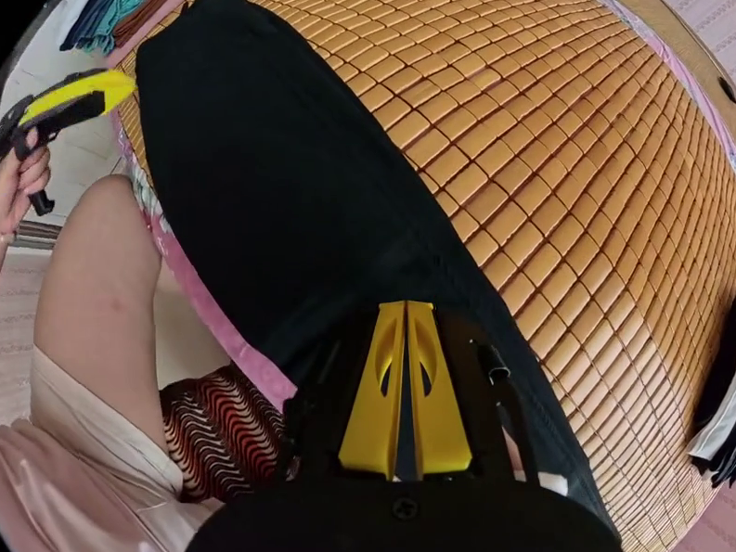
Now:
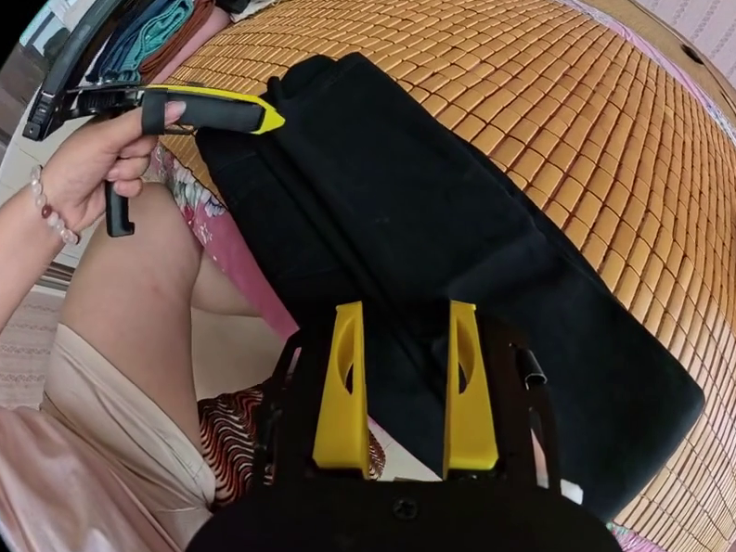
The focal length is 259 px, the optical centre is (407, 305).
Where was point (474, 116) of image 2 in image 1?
[457, 148]
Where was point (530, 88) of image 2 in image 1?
[536, 112]
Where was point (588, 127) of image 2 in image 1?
[591, 175]
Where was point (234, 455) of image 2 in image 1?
[200, 448]
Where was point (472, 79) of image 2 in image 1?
[468, 91]
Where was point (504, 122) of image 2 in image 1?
[491, 161]
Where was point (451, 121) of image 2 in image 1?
[426, 154]
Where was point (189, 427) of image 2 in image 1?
[160, 433]
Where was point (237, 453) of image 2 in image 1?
[202, 445]
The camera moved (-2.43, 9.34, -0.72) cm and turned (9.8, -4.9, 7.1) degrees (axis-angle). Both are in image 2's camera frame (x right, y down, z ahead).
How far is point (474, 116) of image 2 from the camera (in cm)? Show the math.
Match in image 1: (457, 148)
Lens distortion: too large to triangulate
Depth by eye: about 23.3 cm
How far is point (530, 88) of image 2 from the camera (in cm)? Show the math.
Match in image 1: (536, 112)
Lens distortion: too large to triangulate
Depth by eye: about 24.1 cm
